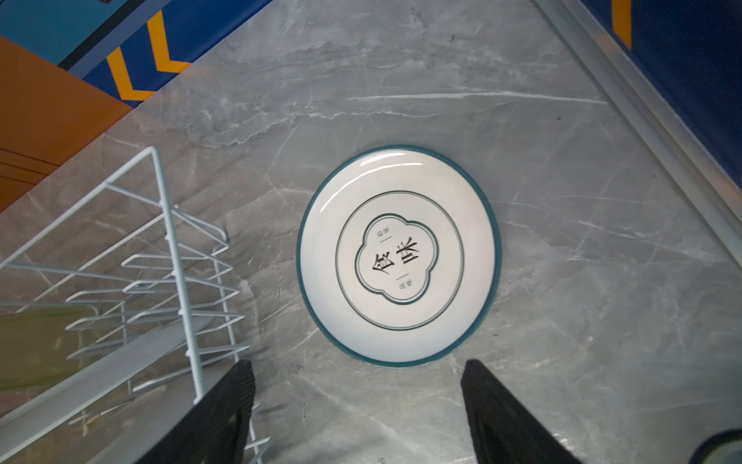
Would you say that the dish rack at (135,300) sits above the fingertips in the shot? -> Yes.
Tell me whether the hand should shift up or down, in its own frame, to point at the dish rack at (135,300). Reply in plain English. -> The gripper should go down.
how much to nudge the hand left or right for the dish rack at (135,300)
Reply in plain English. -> 29.5 centimetres to the left.
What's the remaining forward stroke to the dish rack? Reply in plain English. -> 20.5 centimetres from the fingertips.
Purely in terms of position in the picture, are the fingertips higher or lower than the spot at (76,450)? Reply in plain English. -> The fingertips are higher in the picture.
